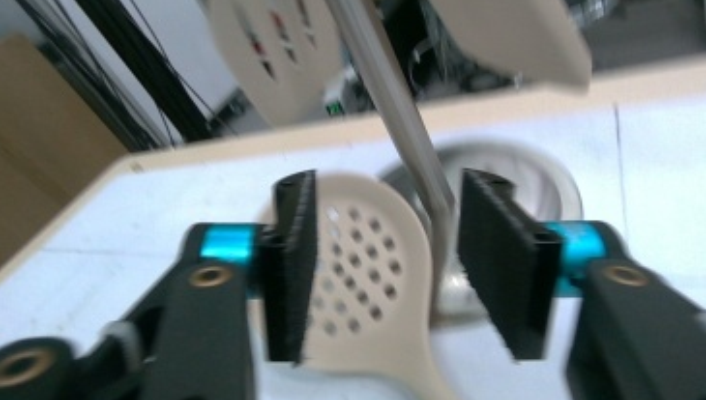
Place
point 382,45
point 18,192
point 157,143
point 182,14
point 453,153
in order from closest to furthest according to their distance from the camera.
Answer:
point 382,45, point 453,153, point 157,143, point 18,192, point 182,14

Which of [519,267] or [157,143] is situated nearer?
[519,267]

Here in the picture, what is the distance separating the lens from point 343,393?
0.202 m

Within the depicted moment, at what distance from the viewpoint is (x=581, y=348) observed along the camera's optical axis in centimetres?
7.1

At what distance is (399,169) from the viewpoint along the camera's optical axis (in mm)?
306

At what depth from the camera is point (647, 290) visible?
0.211 ft

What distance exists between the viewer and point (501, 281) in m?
0.088

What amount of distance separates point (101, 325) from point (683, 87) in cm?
43.8

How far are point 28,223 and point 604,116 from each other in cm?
198.4

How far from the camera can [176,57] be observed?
6.942 feet

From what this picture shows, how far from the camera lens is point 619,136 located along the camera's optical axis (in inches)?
9.70

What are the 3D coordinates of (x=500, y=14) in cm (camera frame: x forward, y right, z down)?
(17.2, 6.0, -7.7)

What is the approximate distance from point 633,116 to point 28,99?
2.033 metres

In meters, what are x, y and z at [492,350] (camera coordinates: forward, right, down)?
(0.188, 0.061, 0.066)

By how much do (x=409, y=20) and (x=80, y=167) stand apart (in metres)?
1.510

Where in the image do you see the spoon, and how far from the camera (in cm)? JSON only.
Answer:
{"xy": [362, 267], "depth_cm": 22.1}

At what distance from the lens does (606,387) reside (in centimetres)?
6.6
